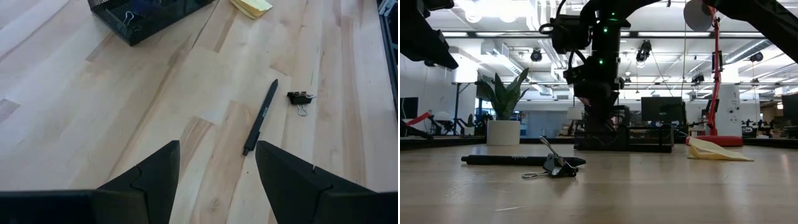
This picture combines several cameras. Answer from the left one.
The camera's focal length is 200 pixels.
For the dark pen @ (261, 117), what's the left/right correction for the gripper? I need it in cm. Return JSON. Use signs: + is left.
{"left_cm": -7.7}
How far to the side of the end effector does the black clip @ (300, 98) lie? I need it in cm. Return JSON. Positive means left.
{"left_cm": -14.5}
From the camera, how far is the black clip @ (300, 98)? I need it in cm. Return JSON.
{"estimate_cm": 31.3}
